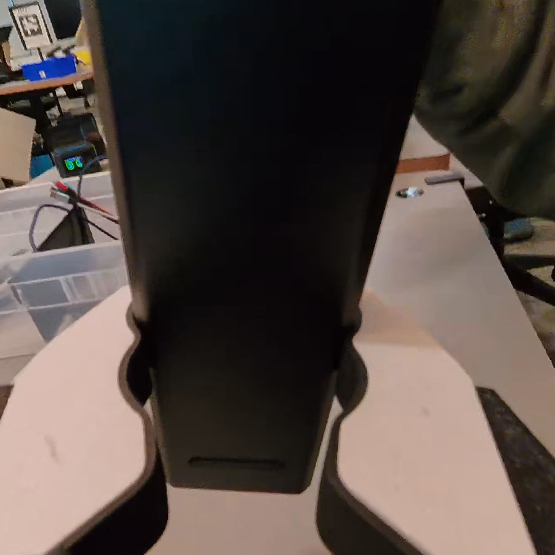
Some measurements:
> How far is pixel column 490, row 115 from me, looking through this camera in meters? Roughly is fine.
about 0.39m
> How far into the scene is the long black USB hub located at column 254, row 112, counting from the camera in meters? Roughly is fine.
about 0.08m
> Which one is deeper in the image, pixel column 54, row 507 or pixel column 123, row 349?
pixel column 123, row 349
